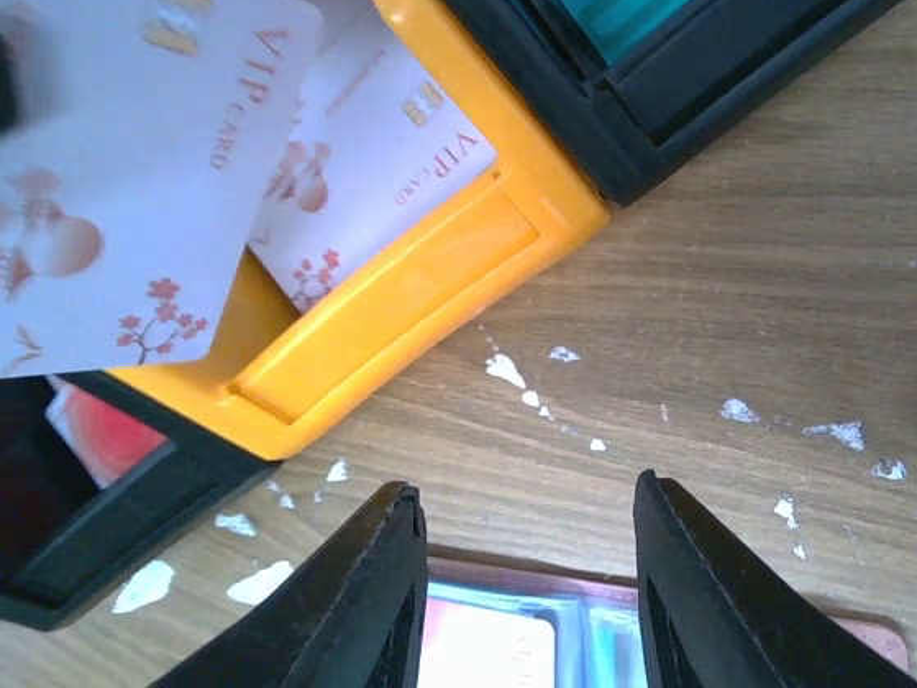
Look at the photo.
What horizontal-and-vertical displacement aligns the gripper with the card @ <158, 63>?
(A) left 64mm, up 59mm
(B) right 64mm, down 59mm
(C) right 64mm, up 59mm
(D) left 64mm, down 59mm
A

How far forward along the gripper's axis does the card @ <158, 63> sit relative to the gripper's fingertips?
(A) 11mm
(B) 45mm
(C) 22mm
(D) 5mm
B

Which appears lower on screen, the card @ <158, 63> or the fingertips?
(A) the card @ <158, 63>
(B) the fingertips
B

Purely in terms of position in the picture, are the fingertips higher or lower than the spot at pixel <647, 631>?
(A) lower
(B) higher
B

